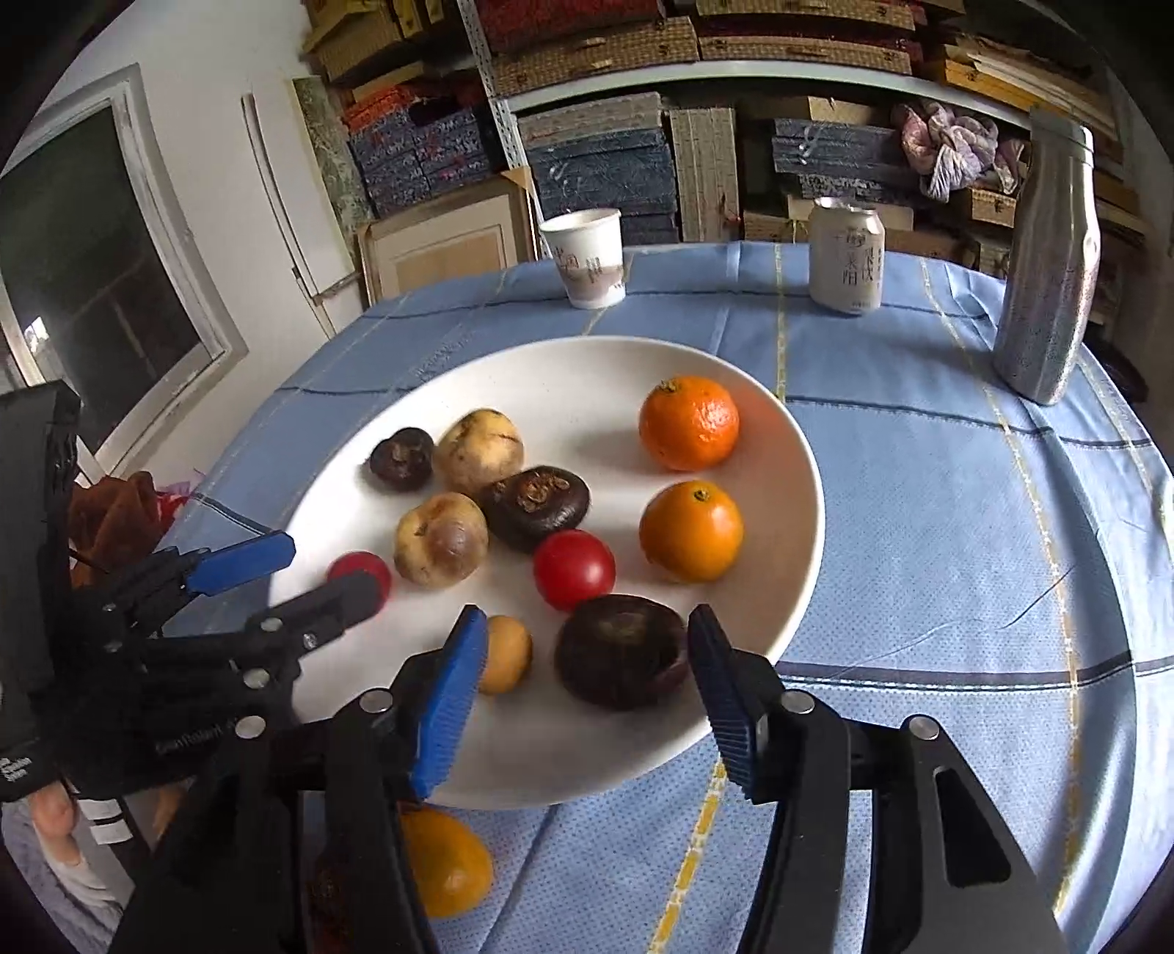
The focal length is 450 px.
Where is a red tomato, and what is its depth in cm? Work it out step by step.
Pixel: (574, 569)
Edges: (536, 584), (609, 549)
Apparent size = √((609 - 536)² + (584 - 549)²) = 81 px
Real size ≈ 2.9 cm
Distance = focal length · real size / apparent size = 450 · 2.9 / 81 = 16.1 cm
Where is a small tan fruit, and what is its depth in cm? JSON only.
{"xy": [507, 654], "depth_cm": 14.2}
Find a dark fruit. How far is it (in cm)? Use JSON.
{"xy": [622, 650], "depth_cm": 13.2}
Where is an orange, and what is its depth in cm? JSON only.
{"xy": [445, 863], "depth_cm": 9.5}
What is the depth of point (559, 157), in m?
0.974
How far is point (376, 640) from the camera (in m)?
0.178
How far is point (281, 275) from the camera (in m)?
1.026
